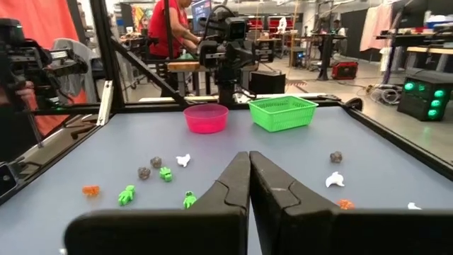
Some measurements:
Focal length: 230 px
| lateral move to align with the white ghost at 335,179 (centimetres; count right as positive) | 16.9 |
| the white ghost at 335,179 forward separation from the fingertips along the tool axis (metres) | 0.220 |
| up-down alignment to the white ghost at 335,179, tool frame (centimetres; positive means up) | -15.2 |
